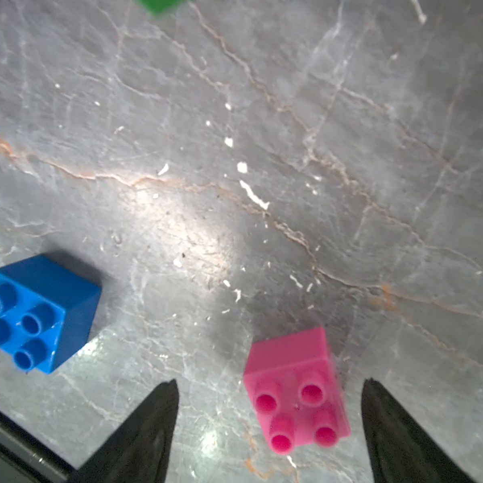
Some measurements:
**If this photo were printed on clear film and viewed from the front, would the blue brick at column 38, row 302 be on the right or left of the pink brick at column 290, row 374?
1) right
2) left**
2

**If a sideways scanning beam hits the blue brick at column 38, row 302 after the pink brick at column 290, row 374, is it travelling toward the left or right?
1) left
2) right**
1

